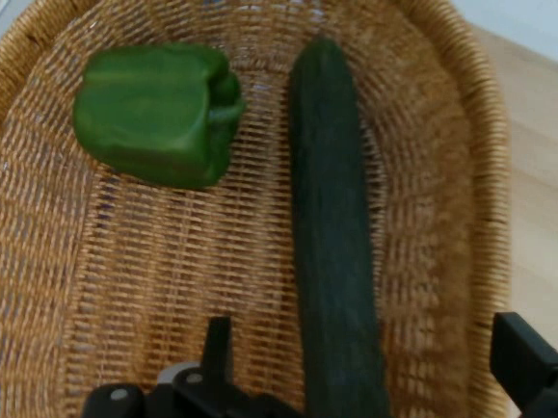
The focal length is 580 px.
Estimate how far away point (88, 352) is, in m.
0.325
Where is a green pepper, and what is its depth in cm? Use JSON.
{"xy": [158, 111], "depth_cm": 28.9}
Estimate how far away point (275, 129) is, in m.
0.345
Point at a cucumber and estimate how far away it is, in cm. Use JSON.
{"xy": [332, 241], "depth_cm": 27.1}
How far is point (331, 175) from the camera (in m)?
0.285
